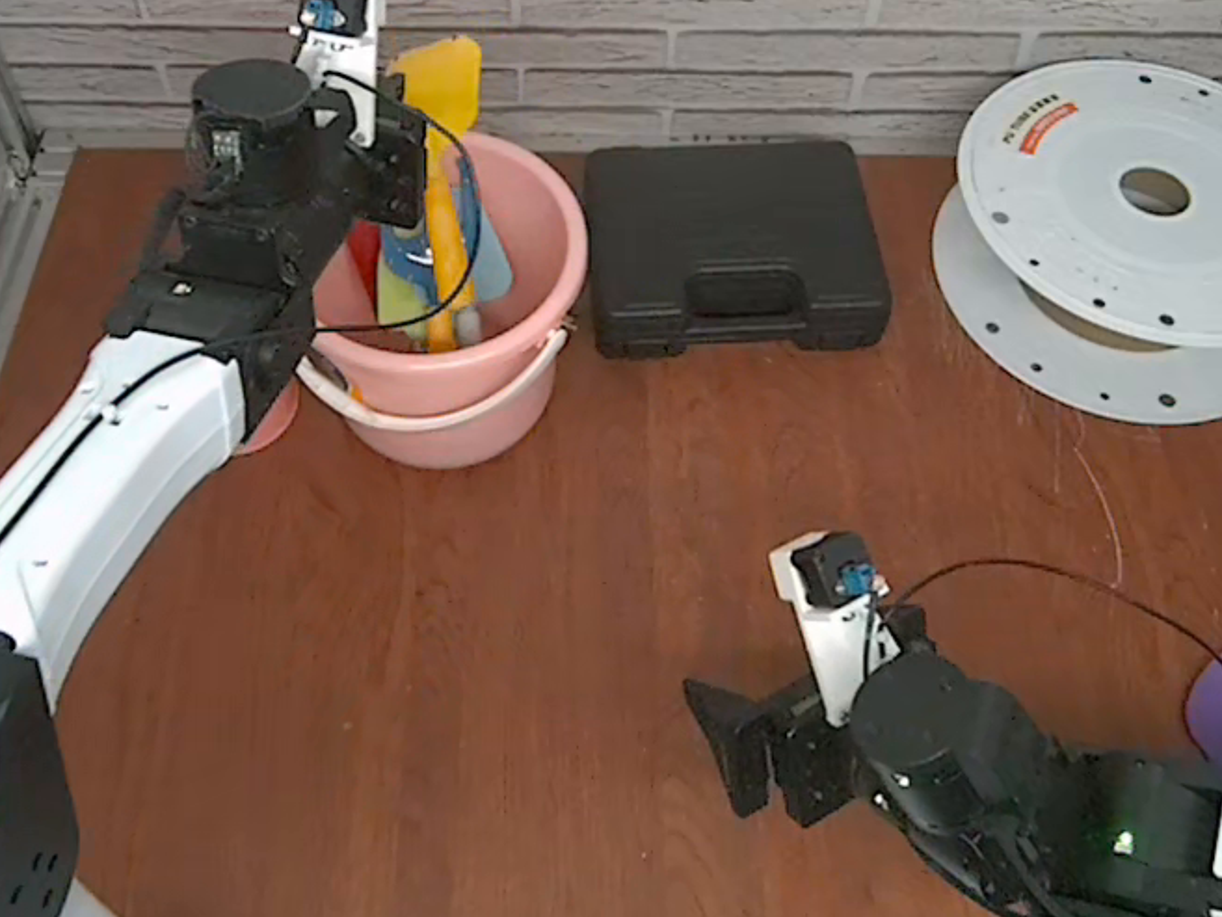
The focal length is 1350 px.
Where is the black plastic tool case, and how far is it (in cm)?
(780, 242), 109.9 cm
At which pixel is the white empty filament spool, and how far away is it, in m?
(1154, 244), 1.038 m
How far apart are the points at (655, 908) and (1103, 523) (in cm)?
43.1
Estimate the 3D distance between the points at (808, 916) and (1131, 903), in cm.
30.5
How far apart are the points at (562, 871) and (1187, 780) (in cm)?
40.7
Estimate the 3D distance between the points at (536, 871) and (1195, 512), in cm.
54.4
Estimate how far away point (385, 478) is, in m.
1.01
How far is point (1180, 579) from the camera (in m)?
0.96
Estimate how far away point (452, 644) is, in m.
0.94
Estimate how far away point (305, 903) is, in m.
0.83
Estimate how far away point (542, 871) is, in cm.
83.8
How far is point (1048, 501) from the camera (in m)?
1.00
